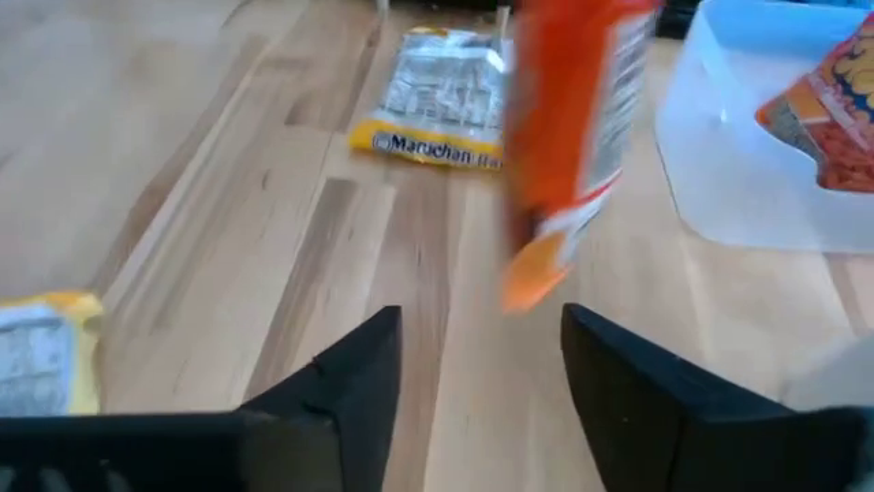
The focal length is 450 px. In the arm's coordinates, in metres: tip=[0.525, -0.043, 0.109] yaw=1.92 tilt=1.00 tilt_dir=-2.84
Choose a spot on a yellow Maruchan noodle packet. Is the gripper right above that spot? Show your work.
Yellow Maruchan noodle packet: at (49, 321)
Spot straight below the gripper: (450, 437)
Gap right in the picture: about -0.177 m
Gap up in the picture: about 0.038 m
Picture right, in the arm's axes = (cos(yaw), sin(yaw)) = (cos(1.92), sin(1.92)) = (-0.342, 0.940)
Picture up, in the arm's axes = (-sin(yaw), cos(yaw)) = (-0.940, -0.342)
Move = gap right * picture right + gap up * picture up = -0.177 * (-0.342, 0.940) + 0.038 * (-0.940, -0.342) = (0.025, -0.179) m
Target = tip + move = (0.525, -0.043) + (0.025, -0.179) = (0.550, -0.222) m
Distance to move = sqrt(0.025^2 + (-0.179)^2) = 0.181 m
Lined up (within 0.02 m)? 0.181 >= 0.02, so no
